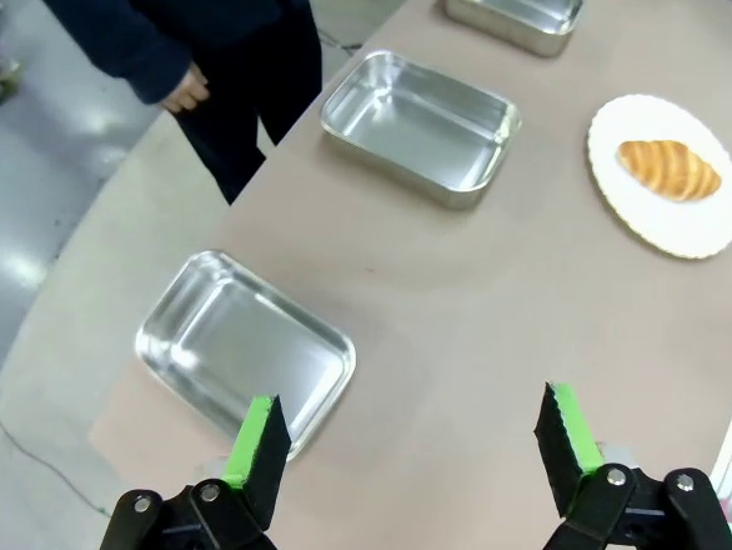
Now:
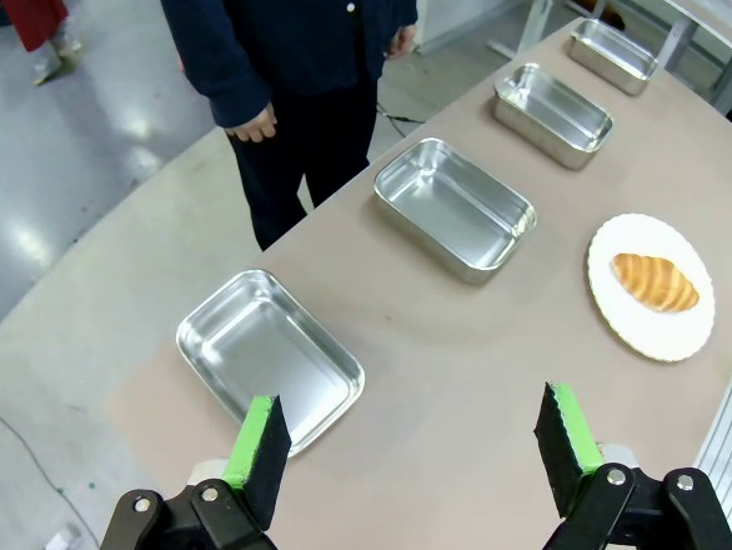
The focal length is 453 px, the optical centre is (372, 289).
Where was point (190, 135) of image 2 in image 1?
[145, 118]
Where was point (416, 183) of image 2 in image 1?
[373, 106]
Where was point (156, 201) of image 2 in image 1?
[127, 194]
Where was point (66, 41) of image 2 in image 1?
[2, 65]
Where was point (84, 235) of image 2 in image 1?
[64, 248]
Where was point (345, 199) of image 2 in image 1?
[295, 143]
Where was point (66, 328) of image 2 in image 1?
[69, 346]
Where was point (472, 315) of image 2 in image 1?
[468, 245]
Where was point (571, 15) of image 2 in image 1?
out of view
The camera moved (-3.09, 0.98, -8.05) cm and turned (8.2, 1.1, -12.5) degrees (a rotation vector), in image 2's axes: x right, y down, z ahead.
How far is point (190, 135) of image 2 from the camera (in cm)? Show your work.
Match in image 1: (145, 118)
Lens distortion: too large to triangulate
Estimated depth ≈ 177.8 cm
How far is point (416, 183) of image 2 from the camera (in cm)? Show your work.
Match in image 1: (373, 106)
Lens distortion: too large to triangulate
Estimated depth ≈ 58.7 cm
